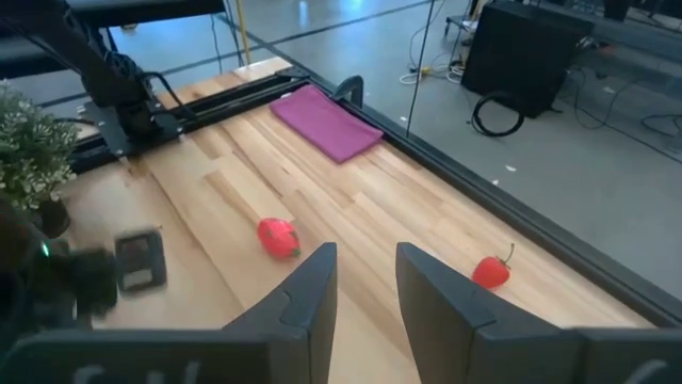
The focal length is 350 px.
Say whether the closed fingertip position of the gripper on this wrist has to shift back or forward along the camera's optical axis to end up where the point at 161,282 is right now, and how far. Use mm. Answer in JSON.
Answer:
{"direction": "forward", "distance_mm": 184}

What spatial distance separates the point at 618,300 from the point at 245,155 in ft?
2.015

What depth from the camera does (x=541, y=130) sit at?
2234mm

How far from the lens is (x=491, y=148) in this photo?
2085 millimetres

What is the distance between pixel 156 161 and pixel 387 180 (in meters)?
0.412

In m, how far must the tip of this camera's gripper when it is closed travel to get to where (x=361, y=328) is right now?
0.344

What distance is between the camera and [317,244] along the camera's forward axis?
502 millimetres

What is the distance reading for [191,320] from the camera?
41.6 centimetres

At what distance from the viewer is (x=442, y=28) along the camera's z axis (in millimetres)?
3364

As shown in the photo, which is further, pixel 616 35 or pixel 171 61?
pixel 171 61

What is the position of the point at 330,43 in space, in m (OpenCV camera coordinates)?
(-0.067, -1.330, 3.051)

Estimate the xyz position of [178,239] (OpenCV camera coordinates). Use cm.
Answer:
(-23.1, 6.6, 49.7)

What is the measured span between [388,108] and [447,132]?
0.431 metres

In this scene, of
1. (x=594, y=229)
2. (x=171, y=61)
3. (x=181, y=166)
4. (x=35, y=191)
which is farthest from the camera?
(x=171, y=61)

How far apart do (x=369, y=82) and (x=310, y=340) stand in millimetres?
2678

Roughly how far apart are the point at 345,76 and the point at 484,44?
38.92 inches

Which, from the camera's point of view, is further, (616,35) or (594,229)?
(616,35)

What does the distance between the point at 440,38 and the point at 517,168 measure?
69.60 inches

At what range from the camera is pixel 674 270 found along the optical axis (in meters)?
1.523

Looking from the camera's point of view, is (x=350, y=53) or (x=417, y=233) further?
(x=350, y=53)

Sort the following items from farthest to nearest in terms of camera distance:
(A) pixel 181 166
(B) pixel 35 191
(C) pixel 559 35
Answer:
(C) pixel 559 35 → (A) pixel 181 166 → (B) pixel 35 191

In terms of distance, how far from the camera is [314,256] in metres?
0.093

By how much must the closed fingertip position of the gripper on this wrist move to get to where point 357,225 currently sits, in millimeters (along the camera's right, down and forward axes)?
(19, 31, 422)

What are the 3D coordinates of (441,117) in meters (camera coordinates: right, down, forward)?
(0.688, -0.504, 2.297)

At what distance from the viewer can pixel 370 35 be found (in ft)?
10.478

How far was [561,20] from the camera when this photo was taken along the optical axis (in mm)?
2056

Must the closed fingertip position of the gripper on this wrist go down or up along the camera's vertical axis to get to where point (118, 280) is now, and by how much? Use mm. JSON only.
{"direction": "down", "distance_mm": 52}
